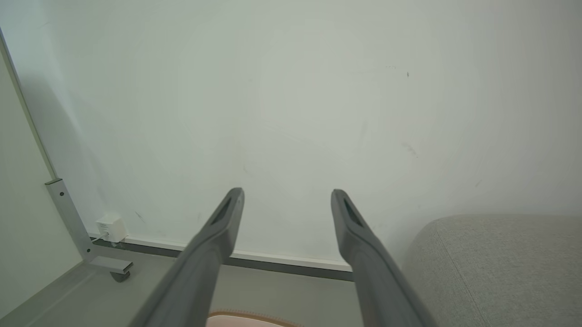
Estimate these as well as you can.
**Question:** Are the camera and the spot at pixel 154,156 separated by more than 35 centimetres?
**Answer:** Yes

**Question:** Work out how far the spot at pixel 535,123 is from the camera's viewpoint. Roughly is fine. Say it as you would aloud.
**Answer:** Forty-three centimetres

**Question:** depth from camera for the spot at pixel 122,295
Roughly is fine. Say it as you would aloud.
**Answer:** Seventy-one centimetres

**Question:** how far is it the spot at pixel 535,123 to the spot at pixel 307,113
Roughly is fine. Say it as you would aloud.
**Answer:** Forty-nine centimetres

